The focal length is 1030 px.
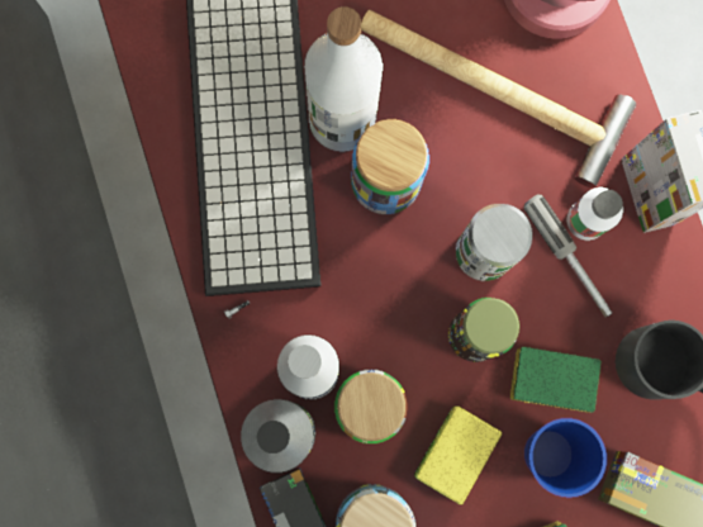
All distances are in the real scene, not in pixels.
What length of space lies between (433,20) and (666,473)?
576 millimetres

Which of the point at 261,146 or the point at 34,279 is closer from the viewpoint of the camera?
the point at 261,146

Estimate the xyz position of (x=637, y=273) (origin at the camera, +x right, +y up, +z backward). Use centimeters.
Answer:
(32.8, -1.1, -118.0)

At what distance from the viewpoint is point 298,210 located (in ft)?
3.832

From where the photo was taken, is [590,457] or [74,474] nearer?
[590,457]

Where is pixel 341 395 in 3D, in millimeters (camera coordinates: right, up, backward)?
(-10, -133, -1039)

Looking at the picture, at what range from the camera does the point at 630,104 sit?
1.183 meters

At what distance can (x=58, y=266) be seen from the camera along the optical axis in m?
1.408

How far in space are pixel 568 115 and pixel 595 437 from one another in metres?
0.368

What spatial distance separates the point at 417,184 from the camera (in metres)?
1.081

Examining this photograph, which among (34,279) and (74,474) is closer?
(74,474)

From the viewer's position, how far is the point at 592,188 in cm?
118.8

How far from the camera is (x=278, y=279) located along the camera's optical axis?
1160 millimetres

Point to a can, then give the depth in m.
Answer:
(493, 242), 1.059 m

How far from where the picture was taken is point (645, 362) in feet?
3.812

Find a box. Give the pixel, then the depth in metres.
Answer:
(659, 495), 1.099 metres

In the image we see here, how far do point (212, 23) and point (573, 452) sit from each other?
0.637 meters

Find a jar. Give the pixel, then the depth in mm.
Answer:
[484,330], 1035 mm

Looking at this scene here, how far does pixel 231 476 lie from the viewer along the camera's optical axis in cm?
187.3

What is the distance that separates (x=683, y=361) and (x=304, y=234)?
450mm

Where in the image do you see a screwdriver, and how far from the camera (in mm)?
(560, 243), 1157 mm
